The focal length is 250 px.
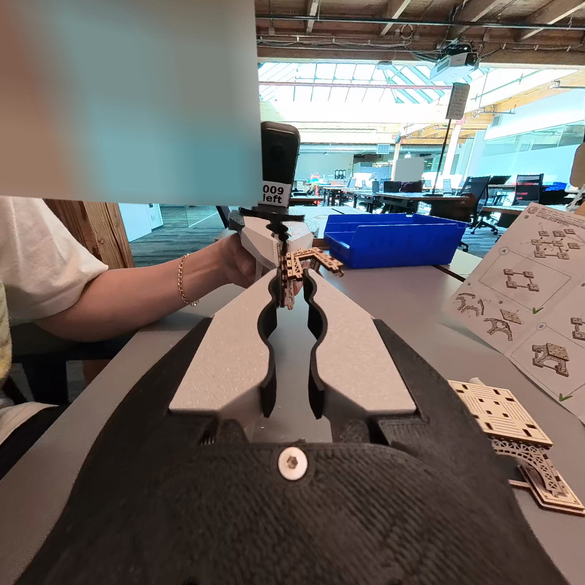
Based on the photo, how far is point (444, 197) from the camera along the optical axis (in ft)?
9.580

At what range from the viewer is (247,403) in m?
0.068

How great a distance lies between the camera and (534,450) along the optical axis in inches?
6.35

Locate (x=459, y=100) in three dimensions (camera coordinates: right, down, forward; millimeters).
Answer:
(1835, -2105, 2690)

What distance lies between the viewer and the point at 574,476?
0.172 metres

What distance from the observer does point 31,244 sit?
272mm

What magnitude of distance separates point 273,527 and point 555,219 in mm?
398

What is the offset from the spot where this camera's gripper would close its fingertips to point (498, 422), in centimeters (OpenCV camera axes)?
(14.1, 10.4, 1.6)

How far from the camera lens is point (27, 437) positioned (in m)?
0.252

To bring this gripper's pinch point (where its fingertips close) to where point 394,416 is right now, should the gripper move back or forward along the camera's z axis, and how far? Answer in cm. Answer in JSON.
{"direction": "back", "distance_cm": 9.0}

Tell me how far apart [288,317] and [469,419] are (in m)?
0.315

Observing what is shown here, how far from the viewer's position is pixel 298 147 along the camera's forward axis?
9.82 inches

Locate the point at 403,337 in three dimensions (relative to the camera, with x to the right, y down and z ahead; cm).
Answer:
(14.9, 6.0, 32.7)

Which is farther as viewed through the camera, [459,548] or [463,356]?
[463,356]

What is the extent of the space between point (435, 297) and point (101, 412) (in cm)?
48.7

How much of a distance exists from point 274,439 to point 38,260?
1.064 ft

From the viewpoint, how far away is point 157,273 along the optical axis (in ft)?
1.034

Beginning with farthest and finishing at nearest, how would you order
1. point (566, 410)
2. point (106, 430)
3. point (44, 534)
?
point (566, 410), point (44, 534), point (106, 430)

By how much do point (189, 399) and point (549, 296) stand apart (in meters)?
0.369

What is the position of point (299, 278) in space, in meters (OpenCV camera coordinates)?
(0.004, -0.008, 0.146)

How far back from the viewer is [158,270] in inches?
12.52

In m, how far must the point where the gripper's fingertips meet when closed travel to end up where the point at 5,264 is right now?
0.324

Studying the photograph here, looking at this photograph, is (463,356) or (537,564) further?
(463,356)

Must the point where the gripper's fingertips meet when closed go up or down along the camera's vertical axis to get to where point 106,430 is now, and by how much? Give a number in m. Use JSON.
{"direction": "down", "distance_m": 0.047}

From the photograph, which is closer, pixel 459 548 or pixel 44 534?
pixel 459 548

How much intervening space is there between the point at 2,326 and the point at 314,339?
333 millimetres

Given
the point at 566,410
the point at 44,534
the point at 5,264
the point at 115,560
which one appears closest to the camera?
the point at 115,560
